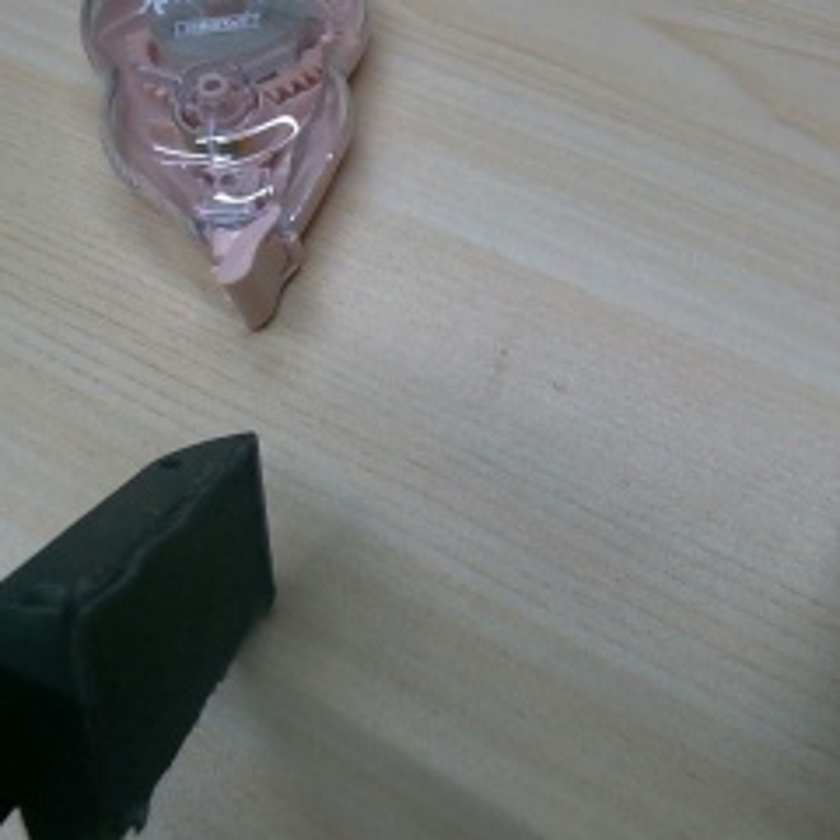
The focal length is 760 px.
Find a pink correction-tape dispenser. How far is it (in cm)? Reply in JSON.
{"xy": [225, 68], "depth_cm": 13.2}
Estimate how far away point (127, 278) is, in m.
0.123
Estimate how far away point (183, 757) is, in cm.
9.0
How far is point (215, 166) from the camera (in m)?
0.124
